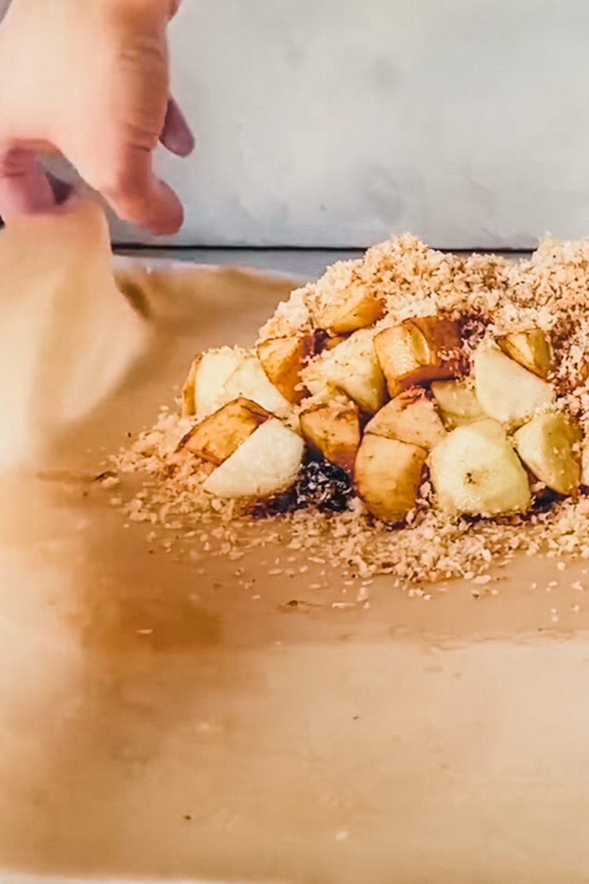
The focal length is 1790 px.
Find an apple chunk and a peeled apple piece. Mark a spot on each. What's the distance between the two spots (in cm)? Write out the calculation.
Apple chunk: at (260, 464), depth ≈ 50.5 cm
Peeled apple piece: at (478, 473), depth ≈ 49.1 cm
Offset in the image plane ≈ 6.0 cm
Depth offset = 50.5 − 49.1 = 1.4 cm
Straight-line distance = √(offset in the image plane² + depth offset²) = √(6.0² + 1.4²) = 6.2 cm
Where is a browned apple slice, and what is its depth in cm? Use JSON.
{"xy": [420, 353], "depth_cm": 50.7}
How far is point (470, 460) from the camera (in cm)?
49.1
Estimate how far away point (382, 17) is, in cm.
58.2
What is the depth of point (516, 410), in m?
0.50
